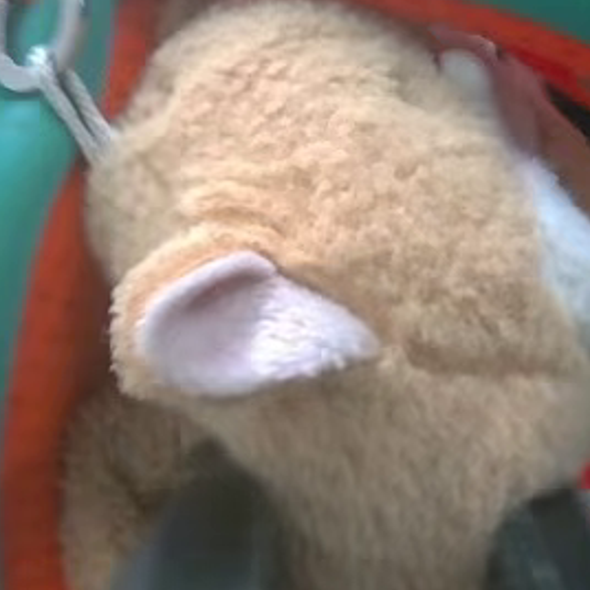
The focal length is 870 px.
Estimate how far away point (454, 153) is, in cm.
7.6
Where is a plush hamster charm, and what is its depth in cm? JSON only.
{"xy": [370, 293], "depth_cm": 7.2}
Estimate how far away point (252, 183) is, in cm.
7.6
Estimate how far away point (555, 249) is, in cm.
7.7
